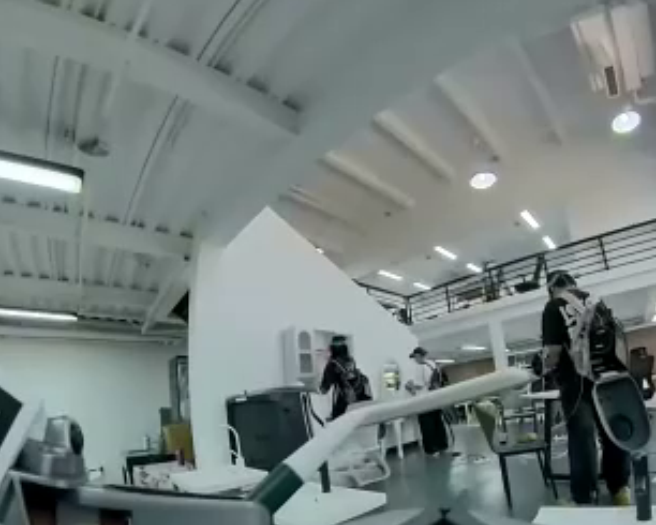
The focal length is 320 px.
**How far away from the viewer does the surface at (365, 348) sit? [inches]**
190.4

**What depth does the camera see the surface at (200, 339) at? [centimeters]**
270.7

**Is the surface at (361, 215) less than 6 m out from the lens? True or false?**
false

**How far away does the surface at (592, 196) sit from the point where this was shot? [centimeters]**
525.7

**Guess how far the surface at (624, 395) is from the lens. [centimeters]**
108.1

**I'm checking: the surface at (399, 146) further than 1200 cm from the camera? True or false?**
false

